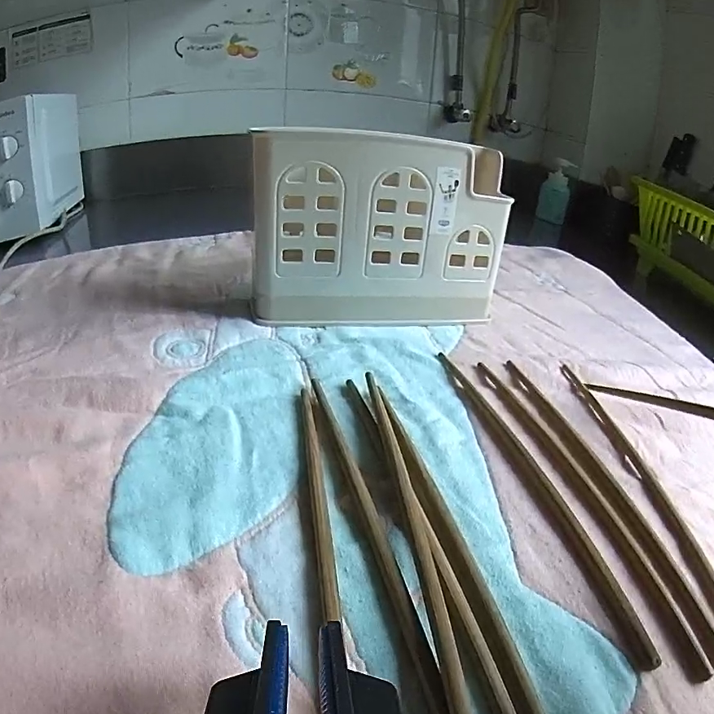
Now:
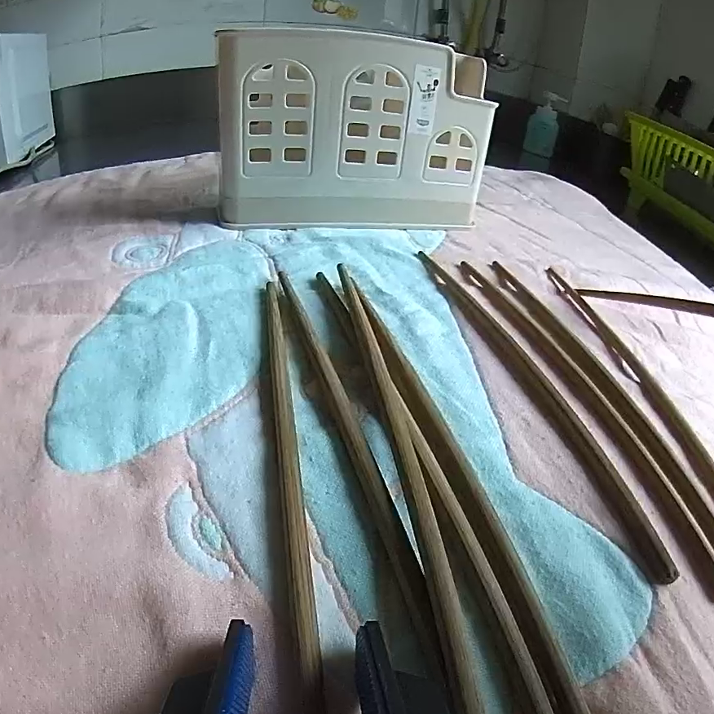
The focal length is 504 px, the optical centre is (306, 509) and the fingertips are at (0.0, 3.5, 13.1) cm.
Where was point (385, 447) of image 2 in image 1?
[408, 556]
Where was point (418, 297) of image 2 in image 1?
[439, 403]
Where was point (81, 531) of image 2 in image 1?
[149, 631]
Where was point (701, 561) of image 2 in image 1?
[683, 646]
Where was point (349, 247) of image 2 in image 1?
[375, 349]
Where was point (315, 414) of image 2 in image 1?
[349, 527]
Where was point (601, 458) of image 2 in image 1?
[596, 558]
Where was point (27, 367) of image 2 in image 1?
[83, 466]
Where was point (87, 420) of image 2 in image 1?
[146, 526]
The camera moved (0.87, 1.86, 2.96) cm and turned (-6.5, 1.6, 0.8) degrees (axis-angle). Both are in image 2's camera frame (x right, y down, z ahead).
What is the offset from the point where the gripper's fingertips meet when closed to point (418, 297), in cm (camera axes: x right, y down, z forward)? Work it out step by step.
Same point in image 1: (439, 403)
Lens distortion: too large to triangulate
Depth by eye ≈ 24.7 cm
Right of the camera ≈ 6.0 cm
Down from the camera ≈ -11.3 cm
From the fingertips = (right, down, depth) - fingertips = (6.0, -11.3, 24.7) - (0.0, 3.5, 13.1) = (6.0, -14.8, 11.6) cm
Between the fingers? no
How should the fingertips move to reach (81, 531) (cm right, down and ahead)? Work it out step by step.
Same point in image 1: (149, 631)
Lens distortion: too large to triangulate
Depth by eye ≈ 14.7 cm
Right of the camera ≈ -7.0 cm
Down from the camera ≈ 0.7 cm
From the fingertips = (right, down, depth) - fingertips = (-7.0, 0.7, 14.7) - (0.0, 3.5, 13.1) = (-7.0, -2.8, 1.6) cm
Between the fingers? no
